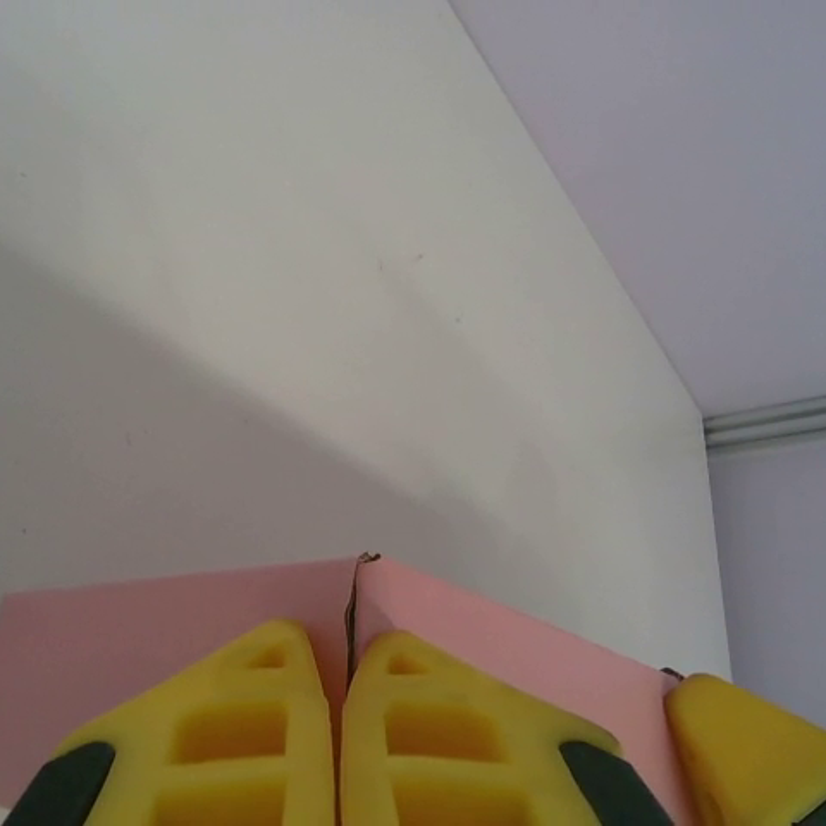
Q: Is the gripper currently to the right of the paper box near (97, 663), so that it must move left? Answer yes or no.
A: Yes
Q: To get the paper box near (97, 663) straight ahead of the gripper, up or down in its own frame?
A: Down
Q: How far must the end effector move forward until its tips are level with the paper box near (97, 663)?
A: Approximately 1.8 centimetres
